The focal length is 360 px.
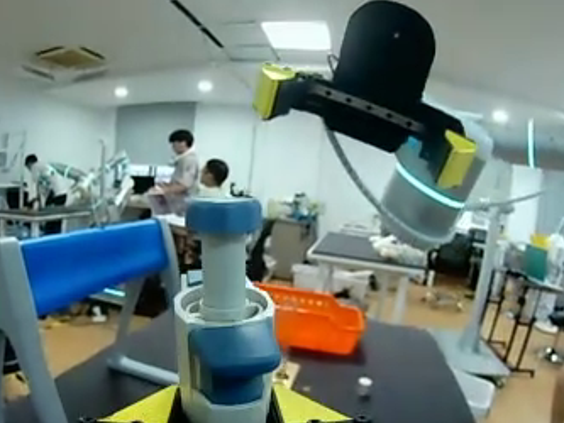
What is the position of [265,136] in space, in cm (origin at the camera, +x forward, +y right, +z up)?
(565.9, -24.6, 120.2)

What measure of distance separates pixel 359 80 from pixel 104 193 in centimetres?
313.4

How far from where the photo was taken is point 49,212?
2830 millimetres

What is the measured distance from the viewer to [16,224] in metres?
3.405

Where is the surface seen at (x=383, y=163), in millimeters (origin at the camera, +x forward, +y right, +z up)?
(5424, 1587, 765)

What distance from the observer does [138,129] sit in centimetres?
609.0

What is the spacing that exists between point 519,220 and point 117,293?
19.280 ft

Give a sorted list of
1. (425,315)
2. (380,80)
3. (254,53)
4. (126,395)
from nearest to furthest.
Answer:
1. (380,80)
2. (126,395)
3. (425,315)
4. (254,53)

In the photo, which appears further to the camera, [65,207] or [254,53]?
[254,53]

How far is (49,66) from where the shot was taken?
3.741 metres

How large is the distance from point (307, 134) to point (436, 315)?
330.3 centimetres

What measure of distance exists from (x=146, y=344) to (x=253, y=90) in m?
4.957

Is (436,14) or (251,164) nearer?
(436,14)

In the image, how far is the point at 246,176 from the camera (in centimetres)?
576.4

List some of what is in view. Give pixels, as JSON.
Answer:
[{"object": "pipette", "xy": [224, 371]}]

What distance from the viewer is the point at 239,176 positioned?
5769 millimetres

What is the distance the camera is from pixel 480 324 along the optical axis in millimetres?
2371

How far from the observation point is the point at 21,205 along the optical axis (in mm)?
4053
